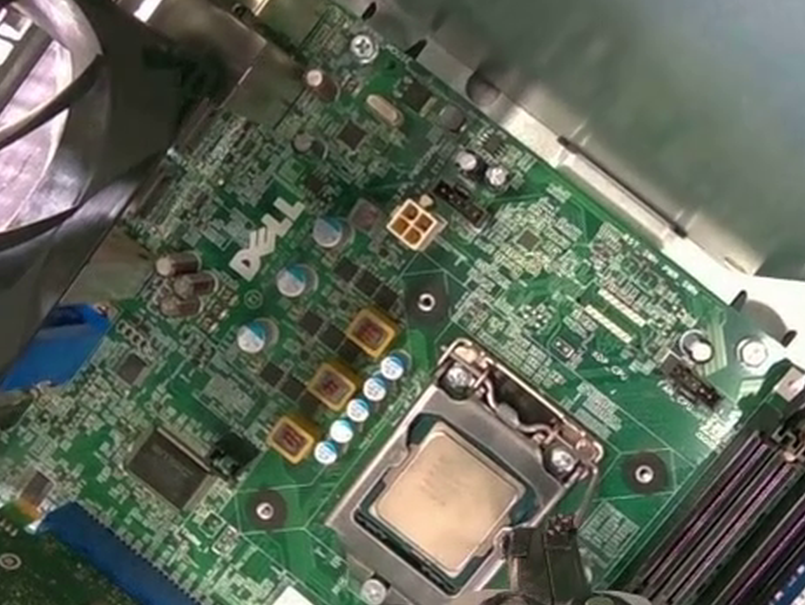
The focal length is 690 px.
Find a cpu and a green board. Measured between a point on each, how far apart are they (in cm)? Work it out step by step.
Cpu: pixel (446, 494), depth ≈ 18.4 cm
Green board: pixel (520, 278), depth ≈ 18.8 cm
Gap across the image ≈ 6.1 cm
Depth gap = 18.8 - 18.4 = 0.4 cm
Distance = √(gap across the image² + depth gap²) = √(6.1² + 0.4²) = 6.1 cm
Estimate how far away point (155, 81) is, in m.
0.13
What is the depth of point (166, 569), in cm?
19.8
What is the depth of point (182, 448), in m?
0.19
